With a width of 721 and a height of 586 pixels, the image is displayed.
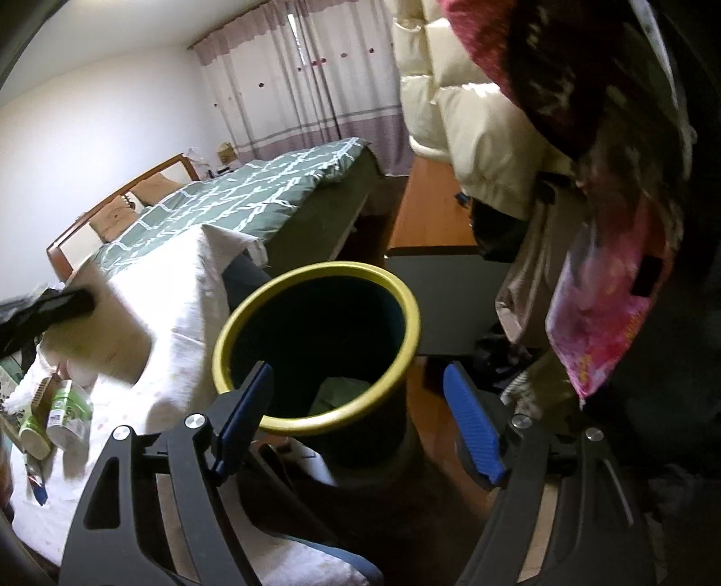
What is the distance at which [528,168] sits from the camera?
0.614 feet

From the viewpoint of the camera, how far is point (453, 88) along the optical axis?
0.668 ft

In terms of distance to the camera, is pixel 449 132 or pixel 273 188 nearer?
pixel 449 132

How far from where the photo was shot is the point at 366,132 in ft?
8.362

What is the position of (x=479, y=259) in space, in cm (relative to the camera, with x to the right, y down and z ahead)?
(26.5, -7.5, 55.9)

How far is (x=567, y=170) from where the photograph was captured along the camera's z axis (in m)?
0.170

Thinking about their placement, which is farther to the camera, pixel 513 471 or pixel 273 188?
pixel 273 188

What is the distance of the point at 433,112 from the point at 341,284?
252 millimetres

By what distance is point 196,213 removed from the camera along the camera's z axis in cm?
147.9

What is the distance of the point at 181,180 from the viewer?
244.8 centimetres

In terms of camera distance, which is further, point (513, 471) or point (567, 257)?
point (567, 257)

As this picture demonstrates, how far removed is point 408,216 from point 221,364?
0.613 meters

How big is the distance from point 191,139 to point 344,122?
6.252ft

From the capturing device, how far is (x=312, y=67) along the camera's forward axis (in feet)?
7.083

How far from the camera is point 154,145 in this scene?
2.076 m

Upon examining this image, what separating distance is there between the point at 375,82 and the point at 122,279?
9.257 ft

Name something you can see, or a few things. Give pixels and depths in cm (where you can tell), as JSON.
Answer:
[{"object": "bowl", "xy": [99, 334]}, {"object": "white tablecloth", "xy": [180, 316], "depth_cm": 28.0}, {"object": "bin", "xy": [315, 419], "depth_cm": 20.3}]

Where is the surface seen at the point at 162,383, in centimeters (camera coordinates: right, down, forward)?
(-18.2, 8.3, 20.1)
